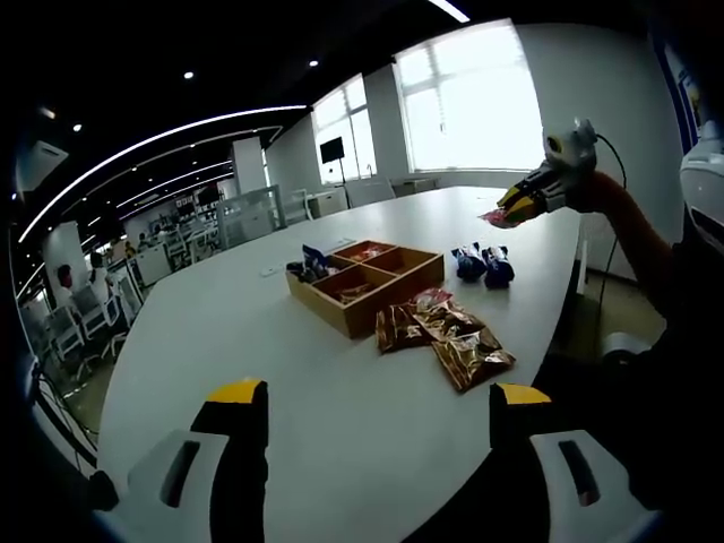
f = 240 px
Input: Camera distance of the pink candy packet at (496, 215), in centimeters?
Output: about 29.1 centimeters
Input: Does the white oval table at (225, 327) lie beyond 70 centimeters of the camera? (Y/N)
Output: N
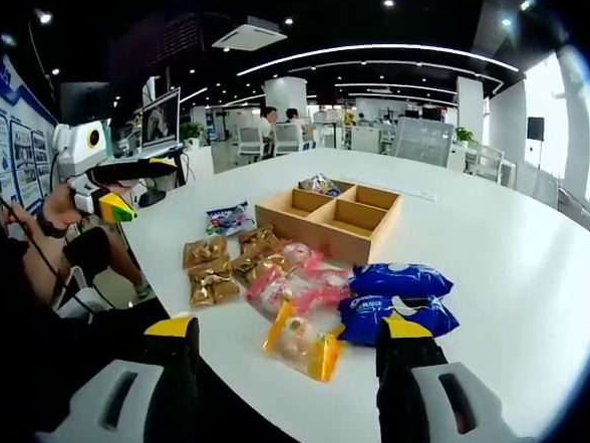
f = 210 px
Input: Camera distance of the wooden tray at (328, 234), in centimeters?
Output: about 27.8 centimeters
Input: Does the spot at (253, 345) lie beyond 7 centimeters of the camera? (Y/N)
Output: Y
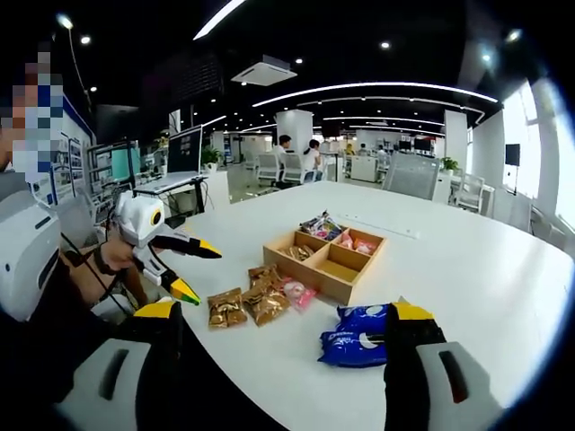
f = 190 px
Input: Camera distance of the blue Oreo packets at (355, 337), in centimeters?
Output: about 18.3 centimeters
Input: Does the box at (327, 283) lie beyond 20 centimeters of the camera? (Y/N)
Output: Y
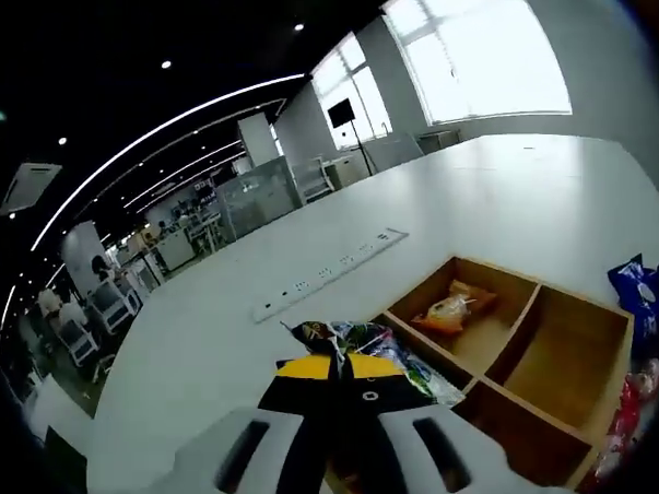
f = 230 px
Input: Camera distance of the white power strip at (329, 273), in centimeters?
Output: about 36.3 centimeters
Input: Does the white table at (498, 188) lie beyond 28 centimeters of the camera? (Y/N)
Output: Y
